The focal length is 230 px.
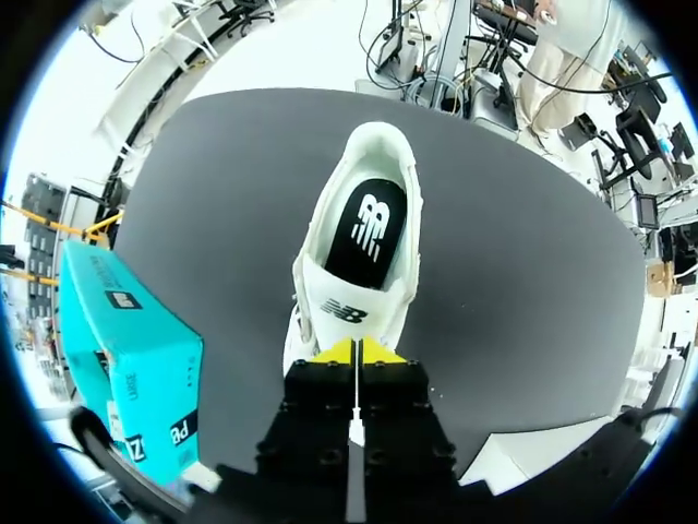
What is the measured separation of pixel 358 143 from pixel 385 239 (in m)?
0.087

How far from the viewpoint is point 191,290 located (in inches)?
10.44

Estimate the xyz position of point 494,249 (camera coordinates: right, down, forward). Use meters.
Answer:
(0.164, -0.009, 0.233)

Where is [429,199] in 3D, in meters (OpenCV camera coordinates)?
(0.087, -0.067, 0.250)

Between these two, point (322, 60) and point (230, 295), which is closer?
point (230, 295)

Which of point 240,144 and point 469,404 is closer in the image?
point 469,404

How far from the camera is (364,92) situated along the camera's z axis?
0.837m

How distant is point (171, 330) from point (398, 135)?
1.105 feet

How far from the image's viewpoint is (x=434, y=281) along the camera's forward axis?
0.236 metres

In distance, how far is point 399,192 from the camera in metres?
0.207

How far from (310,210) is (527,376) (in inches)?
13.74

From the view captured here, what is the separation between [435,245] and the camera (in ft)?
0.791

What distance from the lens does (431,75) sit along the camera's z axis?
2.427ft

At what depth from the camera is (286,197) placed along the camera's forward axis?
268 millimetres

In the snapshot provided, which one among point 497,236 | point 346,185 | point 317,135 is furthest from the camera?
point 317,135

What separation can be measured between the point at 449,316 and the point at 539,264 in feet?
0.470

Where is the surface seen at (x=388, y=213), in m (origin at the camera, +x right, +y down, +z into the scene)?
(0.032, -0.040, 0.207)

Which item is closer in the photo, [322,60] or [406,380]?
[406,380]

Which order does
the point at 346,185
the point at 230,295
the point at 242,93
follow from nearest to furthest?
the point at 346,185 → the point at 230,295 → the point at 242,93

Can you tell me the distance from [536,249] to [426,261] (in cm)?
15.5

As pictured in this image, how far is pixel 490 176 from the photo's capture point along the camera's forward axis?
0.246m

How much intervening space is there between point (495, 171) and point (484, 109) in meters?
0.795

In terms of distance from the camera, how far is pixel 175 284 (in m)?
0.271
